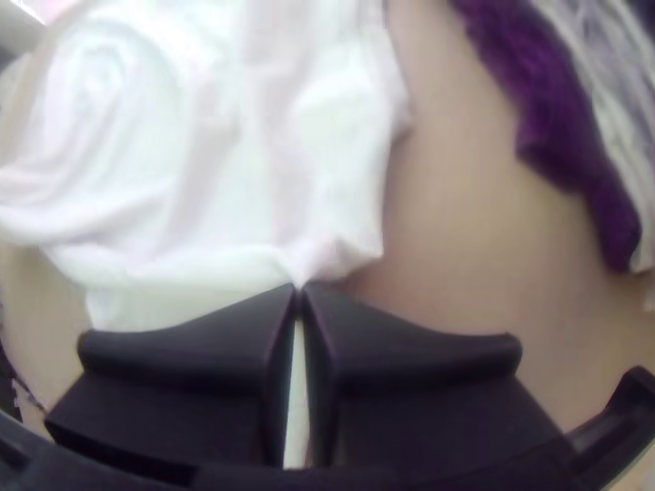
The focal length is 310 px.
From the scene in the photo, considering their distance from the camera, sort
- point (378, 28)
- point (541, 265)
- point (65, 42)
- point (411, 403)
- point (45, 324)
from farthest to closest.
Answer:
point (65, 42)
point (45, 324)
point (378, 28)
point (541, 265)
point (411, 403)

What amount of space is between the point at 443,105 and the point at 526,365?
0.18 m

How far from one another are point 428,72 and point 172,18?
0.943 feet

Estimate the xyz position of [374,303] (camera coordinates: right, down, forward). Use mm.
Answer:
(28, 35, 183)

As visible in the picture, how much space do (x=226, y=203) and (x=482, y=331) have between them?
0.598ft

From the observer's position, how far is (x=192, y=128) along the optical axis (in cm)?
20.4

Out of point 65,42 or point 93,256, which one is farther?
point 65,42

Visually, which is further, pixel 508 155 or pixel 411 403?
pixel 508 155

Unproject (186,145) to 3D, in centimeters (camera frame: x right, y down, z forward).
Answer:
(-10.4, -7.2, 20.5)

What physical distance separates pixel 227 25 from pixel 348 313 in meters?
0.28

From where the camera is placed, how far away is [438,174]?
7.14 inches

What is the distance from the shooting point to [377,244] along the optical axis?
177 millimetres

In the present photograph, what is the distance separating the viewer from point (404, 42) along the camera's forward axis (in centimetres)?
19.3

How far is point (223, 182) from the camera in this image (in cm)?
20.1

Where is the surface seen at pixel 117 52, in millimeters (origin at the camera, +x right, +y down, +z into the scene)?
(-261, -236, 268)

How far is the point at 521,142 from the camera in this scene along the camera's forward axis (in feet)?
0.53

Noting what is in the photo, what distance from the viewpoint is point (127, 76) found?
0.26 m

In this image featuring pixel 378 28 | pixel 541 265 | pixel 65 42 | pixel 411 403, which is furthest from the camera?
pixel 65 42

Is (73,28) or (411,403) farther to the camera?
(73,28)

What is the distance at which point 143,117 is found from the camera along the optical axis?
23.9 centimetres

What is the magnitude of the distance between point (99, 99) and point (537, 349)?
1.552 ft

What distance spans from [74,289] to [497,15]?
43.8cm

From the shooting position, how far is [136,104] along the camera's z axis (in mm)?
245
